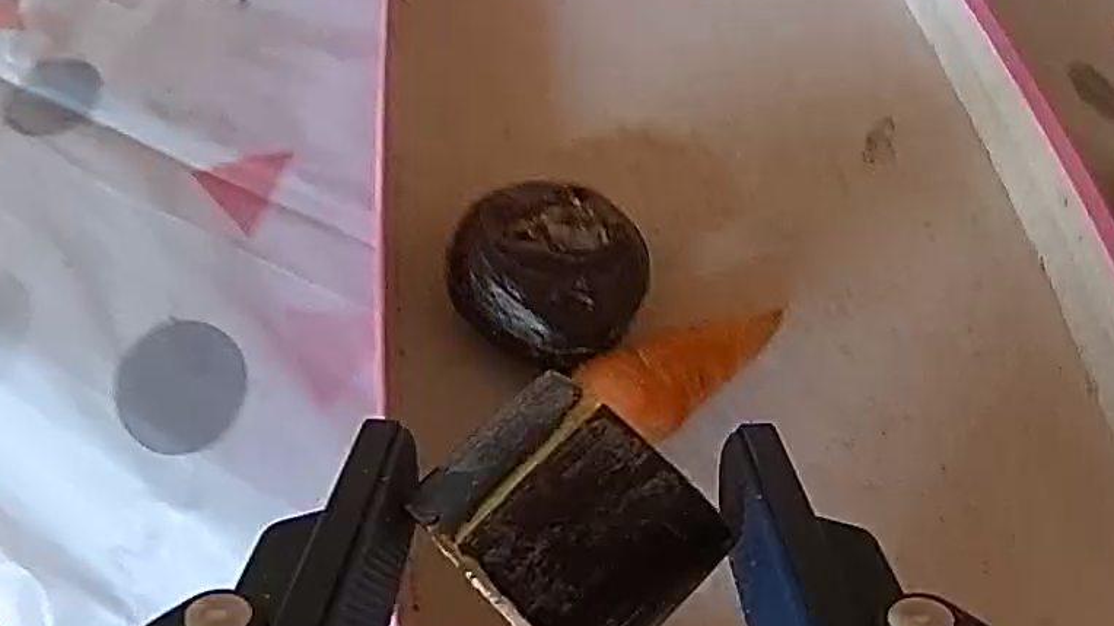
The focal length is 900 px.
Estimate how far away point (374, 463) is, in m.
0.102
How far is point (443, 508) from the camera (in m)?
0.098
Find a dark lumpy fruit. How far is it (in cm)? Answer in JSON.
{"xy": [551, 269], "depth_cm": 18.0}
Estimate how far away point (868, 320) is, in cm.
21.3
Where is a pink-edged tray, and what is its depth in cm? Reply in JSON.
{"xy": [754, 51], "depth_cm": 27.1}
